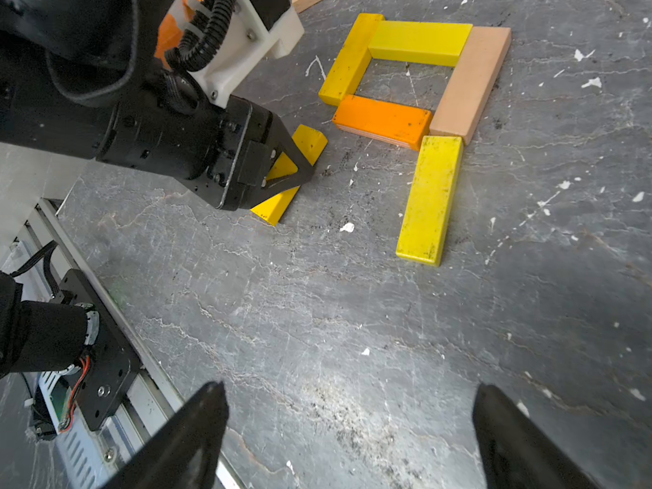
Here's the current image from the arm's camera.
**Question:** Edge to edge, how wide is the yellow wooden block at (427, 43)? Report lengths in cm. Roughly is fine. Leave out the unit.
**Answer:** 4

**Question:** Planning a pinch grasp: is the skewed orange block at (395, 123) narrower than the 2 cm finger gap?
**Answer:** no

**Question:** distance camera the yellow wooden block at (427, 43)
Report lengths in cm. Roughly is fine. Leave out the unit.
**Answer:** 28

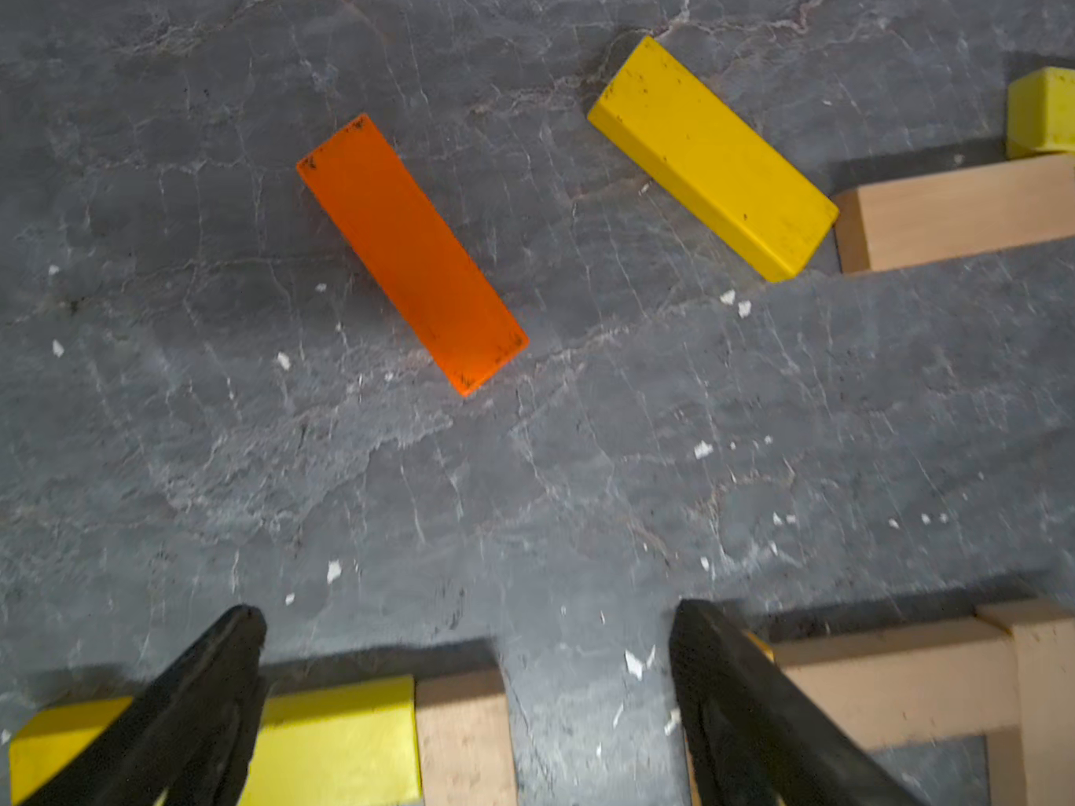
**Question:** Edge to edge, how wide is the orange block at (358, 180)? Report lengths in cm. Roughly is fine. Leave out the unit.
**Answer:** 3

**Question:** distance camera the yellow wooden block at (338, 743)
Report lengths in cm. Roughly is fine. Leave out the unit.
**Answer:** 16

